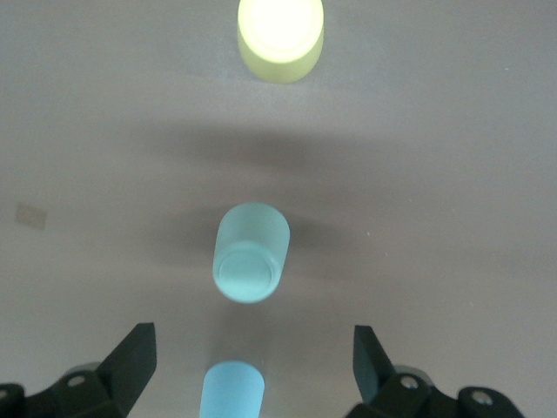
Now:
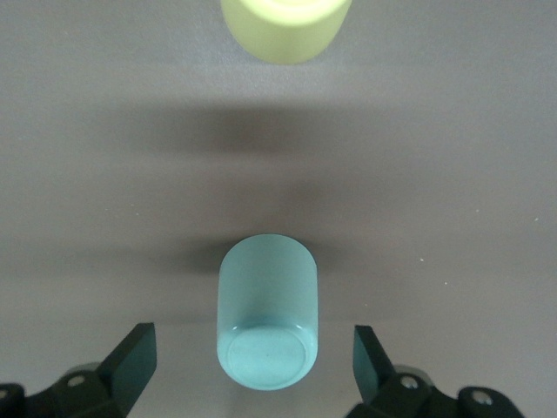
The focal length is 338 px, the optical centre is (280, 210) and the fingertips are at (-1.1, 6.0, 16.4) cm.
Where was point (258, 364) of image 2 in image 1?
[240, 280]
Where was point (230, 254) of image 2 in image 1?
[227, 214]
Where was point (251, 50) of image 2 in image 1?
[254, 72]
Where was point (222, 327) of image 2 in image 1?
[217, 251]
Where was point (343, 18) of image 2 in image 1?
[318, 56]
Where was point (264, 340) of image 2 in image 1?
[245, 262]
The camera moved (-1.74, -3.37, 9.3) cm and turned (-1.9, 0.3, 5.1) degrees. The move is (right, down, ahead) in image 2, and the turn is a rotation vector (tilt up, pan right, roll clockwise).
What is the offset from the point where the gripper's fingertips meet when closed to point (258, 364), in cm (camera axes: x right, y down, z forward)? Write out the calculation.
Match in image 1: (240, 280)
Lens distortion: small
Without the rotation = (240, 280) rotated by (1.9, -0.3, -5.1) degrees = (244, 272)
Parallax in y = 272 - 364 = -92 px
Pixels from centre = 272 - 210 = 62 px
Depth = (focal length * move down - pixels from centre * move ahead) / parallax = (338 * (-3.37) - 62 * 9.3) / (-92) = (-1139.06 - 576.6) / (-92) = -1715.66 / (-92) = 18.6 cm
Right of the camera = (x - centre x) * depth / focal length = (258 - 280) * 18.6 / 338 = -1.2 cm
Down from the camera = (y - centre y) * depth / focal length = (364 - 210) * 18.6 / 338 = 8.5 cm
From the fingertips = (right, down, depth) - fingertips = (-1.2, 8.5, 18.6) - (-1.1, 6.0, 16.4) = (-0.1, 2.5, 2.2) cm
Between the fingers? no
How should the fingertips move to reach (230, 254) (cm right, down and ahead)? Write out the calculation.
Match in image 1: (227, 214)
Lens distortion: small
Without the rotation = (227, 214) rotated by (1.9, -0.3, -5.1) degrees = (225, 208)
Parallax in y = 208 - 254 = -46 px
Pixels from centre = 208 - 210 = -2 px
Depth = (focal length * move down - pixels from centre * move ahead) / parallax = (338 * (-3.37) - (-2) * 9.3) / (-46) = (-1139.06 - (-18.6)) / (-46) = -1120.46 / (-46) = 24.4 cm
Right of the camera = (x - centre x) * depth / focal length = (230 - 280) * 24.4 / 338 = -3.6 cm
Down from the camera = (y - centre y) * depth / focal length = (254 - 210) * 24.4 / 338 = 3.2 cm
From the fingertips = (right, down, depth) - fingertips = (-3.6, 3.2, 24.4) - (-1.1, 6.0, 16.4) = (-2.5, -2.8, 8.0) cm
Between the fingers? no
